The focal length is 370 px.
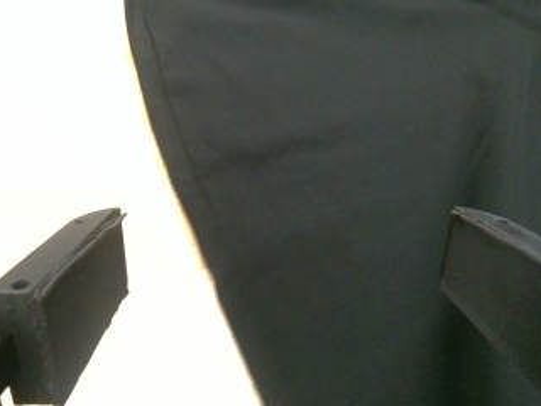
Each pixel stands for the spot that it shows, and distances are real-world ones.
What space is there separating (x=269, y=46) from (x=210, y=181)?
122 millimetres

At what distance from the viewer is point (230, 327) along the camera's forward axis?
0.150 metres

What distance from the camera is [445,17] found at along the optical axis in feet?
0.946

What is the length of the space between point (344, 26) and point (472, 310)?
0.786ft

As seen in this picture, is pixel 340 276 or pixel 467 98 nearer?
pixel 340 276

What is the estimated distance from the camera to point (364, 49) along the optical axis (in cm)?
26.0

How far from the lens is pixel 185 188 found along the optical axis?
0.184 meters

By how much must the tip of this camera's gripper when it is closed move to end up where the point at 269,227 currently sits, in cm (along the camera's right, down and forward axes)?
(-0.2, 0.4, 6.5)

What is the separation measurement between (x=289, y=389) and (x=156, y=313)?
0.060 metres

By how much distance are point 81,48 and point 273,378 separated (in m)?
0.239

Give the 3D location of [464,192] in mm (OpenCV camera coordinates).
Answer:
(103, -6, 203)

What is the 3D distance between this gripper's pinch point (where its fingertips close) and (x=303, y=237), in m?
0.066

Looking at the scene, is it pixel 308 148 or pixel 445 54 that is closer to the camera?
pixel 308 148

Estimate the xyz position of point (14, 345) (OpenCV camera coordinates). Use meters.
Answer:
(-0.043, 0.024, 0.058)

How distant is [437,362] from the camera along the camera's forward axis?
159mm

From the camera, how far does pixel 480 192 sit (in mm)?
204

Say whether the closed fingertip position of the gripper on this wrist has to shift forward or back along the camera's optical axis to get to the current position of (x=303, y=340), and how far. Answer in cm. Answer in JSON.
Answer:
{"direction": "forward", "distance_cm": 3.9}

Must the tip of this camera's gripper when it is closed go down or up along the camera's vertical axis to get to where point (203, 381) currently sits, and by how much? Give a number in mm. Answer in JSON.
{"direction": "down", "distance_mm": 59}

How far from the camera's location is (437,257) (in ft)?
0.590

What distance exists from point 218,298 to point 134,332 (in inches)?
1.44

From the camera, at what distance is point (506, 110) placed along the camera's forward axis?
235 millimetres

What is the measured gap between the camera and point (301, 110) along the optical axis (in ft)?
0.728

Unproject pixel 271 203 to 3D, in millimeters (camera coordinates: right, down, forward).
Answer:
(0, 0, 187)

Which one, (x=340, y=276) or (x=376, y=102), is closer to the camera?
(x=340, y=276)

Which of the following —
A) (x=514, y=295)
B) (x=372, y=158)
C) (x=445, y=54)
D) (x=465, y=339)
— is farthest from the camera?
(x=445, y=54)

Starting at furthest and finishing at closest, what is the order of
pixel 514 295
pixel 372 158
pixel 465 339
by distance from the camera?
pixel 372 158, pixel 465 339, pixel 514 295

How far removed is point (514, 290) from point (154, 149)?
0.169 metres
